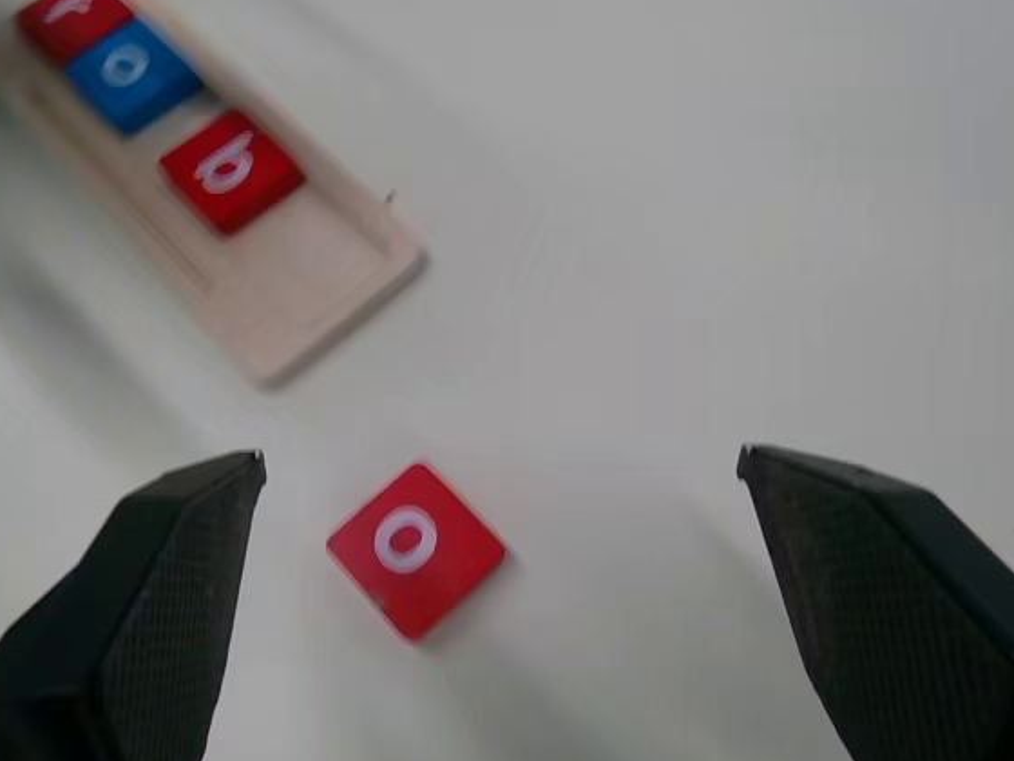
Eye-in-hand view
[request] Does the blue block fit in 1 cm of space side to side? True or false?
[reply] False.
